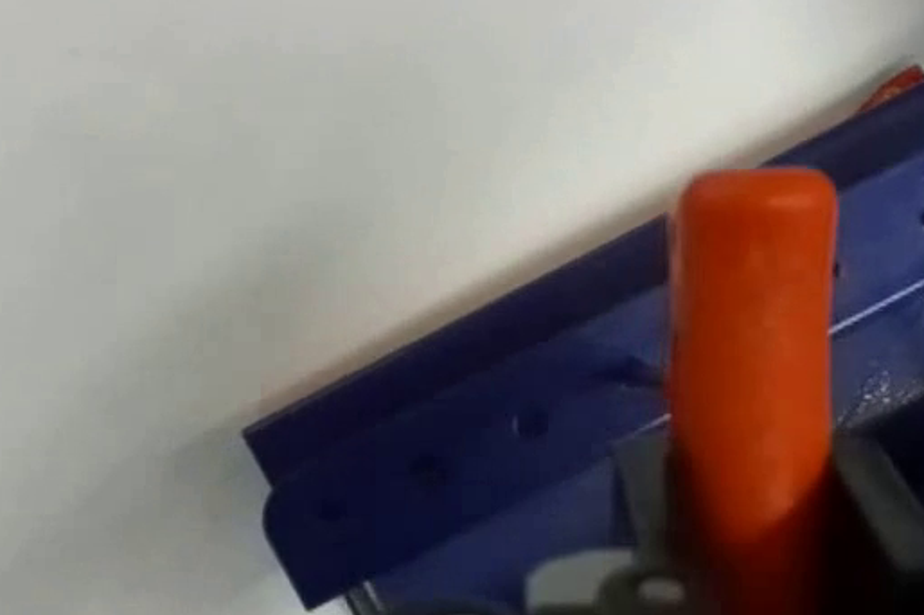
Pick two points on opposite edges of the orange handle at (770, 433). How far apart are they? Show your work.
True size ~ 1.8 cm
Edges: (670, 431), (830, 435)
Size in the image = sqrt((830 - 670)**2 + (435 - 431)**2) = 160 px
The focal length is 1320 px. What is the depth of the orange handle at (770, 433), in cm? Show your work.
Distance = focal length * true size / size in the image = 1320 * 1.8 / 160 = 14.8 cm
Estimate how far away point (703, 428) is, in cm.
15.1
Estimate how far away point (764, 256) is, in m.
0.144
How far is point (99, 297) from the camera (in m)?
0.313
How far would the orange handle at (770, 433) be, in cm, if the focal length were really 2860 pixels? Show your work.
Distance = focal length * true size / size in the image = 2860 * 1.8 / 160 = 32.2 cm
